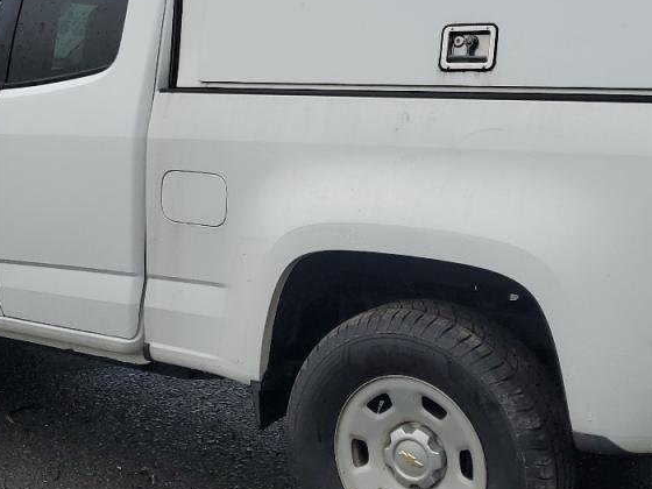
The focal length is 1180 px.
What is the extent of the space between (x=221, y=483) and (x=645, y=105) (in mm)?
2149

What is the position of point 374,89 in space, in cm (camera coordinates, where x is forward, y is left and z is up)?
(336, -14, 45)

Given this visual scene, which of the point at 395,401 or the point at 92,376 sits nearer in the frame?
the point at 395,401

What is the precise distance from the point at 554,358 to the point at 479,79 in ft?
2.74

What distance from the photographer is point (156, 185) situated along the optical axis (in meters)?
3.75

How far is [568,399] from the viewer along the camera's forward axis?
3.12 meters

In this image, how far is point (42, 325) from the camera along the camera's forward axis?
4.14 metres

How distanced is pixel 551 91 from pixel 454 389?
2.76 feet

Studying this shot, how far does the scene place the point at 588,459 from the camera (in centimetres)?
454

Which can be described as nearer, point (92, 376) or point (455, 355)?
point (455, 355)

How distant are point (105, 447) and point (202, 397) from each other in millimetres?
724

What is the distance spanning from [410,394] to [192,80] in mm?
1198

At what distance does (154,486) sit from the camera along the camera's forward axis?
13.9ft

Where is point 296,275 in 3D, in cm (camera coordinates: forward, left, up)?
(359, 9, -9)

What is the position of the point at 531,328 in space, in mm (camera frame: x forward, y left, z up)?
(3430, -591, -242)

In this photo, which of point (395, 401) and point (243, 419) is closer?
point (395, 401)

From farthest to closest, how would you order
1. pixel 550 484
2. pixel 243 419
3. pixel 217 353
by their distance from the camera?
pixel 243 419, pixel 217 353, pixel 550 484

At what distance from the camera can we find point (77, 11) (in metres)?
4.08

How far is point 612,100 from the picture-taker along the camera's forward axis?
9.82 feet

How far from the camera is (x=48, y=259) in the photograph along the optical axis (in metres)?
4.06

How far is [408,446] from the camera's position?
3.37 meters

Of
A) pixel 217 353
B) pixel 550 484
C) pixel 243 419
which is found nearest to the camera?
pixel 550 484

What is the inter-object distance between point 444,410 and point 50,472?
171 cm
